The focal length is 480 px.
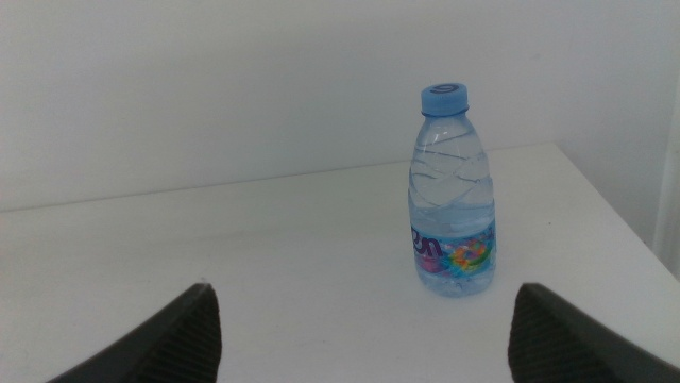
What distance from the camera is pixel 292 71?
0.581 meters

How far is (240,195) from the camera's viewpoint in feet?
1.957

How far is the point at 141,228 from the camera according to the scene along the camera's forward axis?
1.820ft

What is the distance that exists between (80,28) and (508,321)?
0.563 metres

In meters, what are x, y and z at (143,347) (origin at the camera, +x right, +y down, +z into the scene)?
(-0.034, 0.028, 0.085)

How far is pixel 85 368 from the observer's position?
3.09 inches

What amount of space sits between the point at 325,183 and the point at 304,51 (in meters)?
0.160

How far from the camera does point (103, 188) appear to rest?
2.228ft

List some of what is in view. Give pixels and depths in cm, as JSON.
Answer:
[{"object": "others", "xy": [449, 202], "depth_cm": 33.5}]

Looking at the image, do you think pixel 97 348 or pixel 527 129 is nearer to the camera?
pixel 97 348

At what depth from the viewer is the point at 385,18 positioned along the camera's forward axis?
21.42 inches

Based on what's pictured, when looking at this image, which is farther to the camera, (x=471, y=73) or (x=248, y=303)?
(x=471, y=73)

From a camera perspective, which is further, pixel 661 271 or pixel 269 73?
pixel 269 73

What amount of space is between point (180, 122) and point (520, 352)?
0.582m

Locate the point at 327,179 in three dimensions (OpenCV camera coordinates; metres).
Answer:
(-0.016, -0.014, 0.608)

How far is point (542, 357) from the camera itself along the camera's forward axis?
0.101m

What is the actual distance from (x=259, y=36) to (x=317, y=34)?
0.067 meters

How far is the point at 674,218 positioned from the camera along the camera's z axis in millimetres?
609
